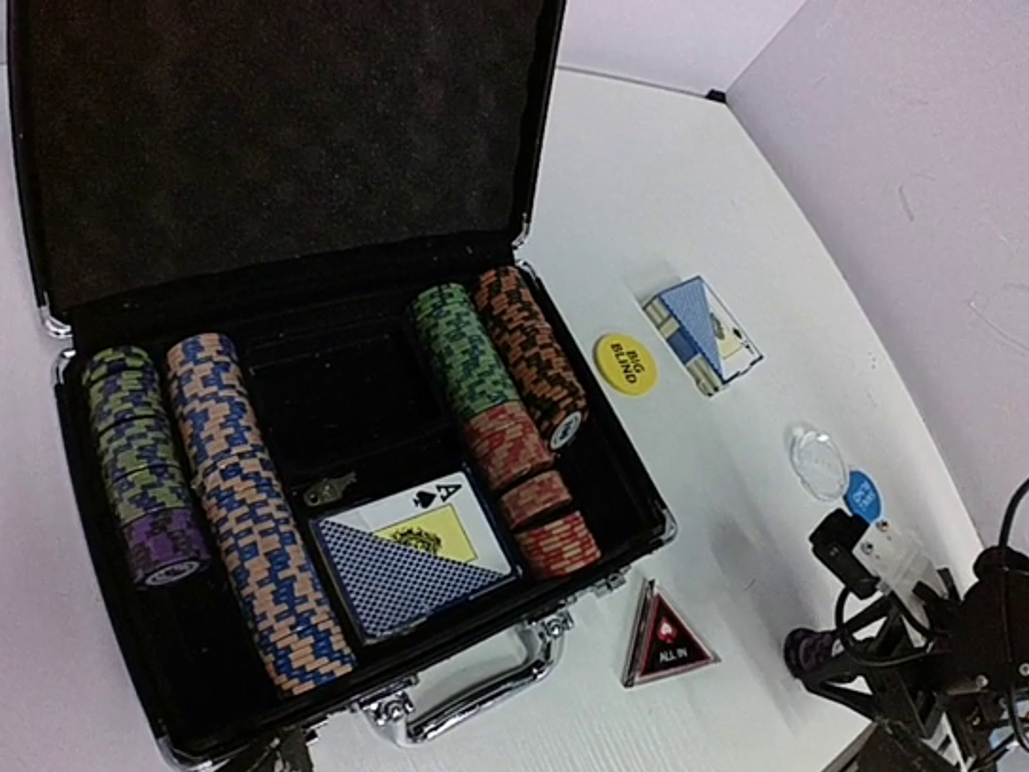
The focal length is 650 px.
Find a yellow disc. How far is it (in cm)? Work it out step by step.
Location: (625, 360)
Edges: (601, 339), (650, 388)
Size in pixels = sqrt((650 - 601)**2 + (388 - 339)**2) = 69 px
Actual size ~ 5.1 cm
Depth = focal length * actual size / size in pixels = 650 * 5.1 / 69 = 48.0 cm
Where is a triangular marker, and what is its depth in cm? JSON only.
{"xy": [666, 651], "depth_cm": 37.6}
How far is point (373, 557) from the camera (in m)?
0.29
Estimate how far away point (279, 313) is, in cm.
30.9
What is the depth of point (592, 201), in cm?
54.1
